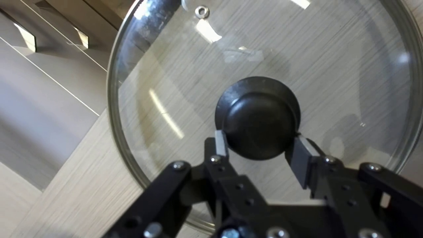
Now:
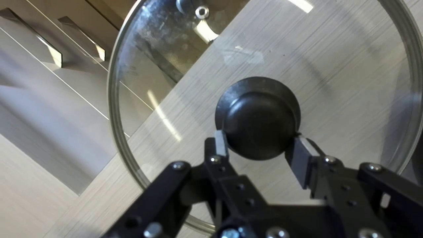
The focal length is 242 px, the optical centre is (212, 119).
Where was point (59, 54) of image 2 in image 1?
[32, 37]
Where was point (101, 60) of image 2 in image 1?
[85, 47]
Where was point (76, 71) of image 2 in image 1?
[53, 57]
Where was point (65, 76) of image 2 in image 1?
[40, 61]
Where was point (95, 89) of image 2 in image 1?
[75, 76]
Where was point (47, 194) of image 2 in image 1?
[4, 191]
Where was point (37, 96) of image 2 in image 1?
[2, 80]
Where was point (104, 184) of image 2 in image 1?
[72, 176]
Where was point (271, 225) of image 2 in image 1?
on the gripper
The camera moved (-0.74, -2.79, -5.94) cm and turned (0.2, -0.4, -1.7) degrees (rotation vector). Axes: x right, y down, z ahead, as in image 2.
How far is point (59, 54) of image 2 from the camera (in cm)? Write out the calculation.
Same point in image 1: (32, 37)
Lens distortion: small
With the camera's turn undone = (32, 37) rotated by (-0.2, 0.4, 1.7) degrees = (37, 33)
Parallax in x = 37 − 59 = -22 px
Pixels from centre = 37 − 212 = -175 px
Depth = (focal length × move right − pixels from centre × move ahead) ÷ parallax = (242 × (-0.74) − (-175) × (-5.94)) ÷ (-22) = (-179.08 − 1039.5) ÷ (-22) = -1218.58 ÷ (-22) = 55.4 cm
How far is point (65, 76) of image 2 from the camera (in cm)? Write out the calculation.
Same point in image 1: (40, 61)
Lens distortion: small
With the camera's turn undone = (40, 61) rotated by (-0.2, 0.4, 1.7) degrees = (44, 57)
Parallax in x = 44 − 65 = -21 px
Pixels from centre = 44 − 212 = -168 px
Depth = (focal length × move right − pixels from centre × move ahead) ÷ parallax = (242 × (-0.74) − (-168) × (-5.94)) ÷ (-21) = (-179.08 − 997.92) ÷ (-21) = -1177 ÷ (-21) = 56.0 cm
